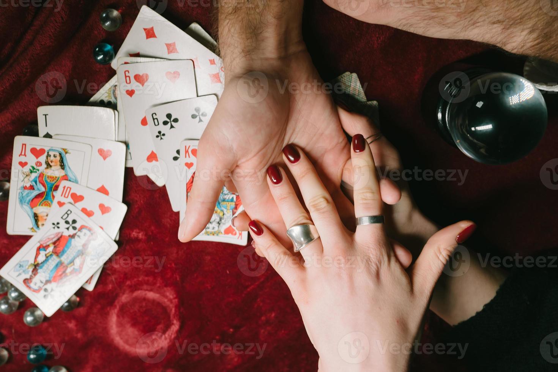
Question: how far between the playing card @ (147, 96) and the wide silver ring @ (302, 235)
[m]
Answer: Approx. 0.184 m

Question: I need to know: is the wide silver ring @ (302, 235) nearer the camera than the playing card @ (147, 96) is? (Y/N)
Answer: Y

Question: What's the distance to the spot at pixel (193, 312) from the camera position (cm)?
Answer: Approx. 39.8 cm

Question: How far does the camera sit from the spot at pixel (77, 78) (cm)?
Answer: Approx. 38.8 cm

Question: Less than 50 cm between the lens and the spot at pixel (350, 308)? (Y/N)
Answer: Y

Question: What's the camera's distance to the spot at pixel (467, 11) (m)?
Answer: Approx. 0.303 m

